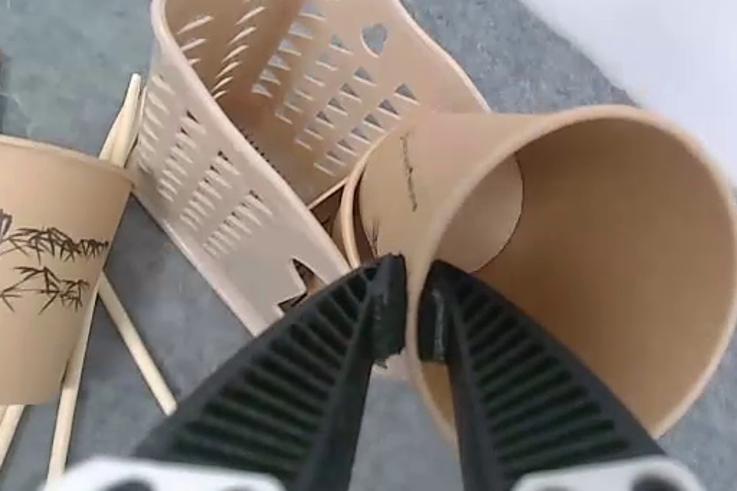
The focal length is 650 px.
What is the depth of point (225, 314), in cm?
31.0
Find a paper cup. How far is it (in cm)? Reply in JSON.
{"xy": [56, 197], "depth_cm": 22.9}
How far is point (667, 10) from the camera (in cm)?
42.5
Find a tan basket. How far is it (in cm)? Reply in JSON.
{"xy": [290, 48], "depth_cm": 27.3}
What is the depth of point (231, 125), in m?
0.181
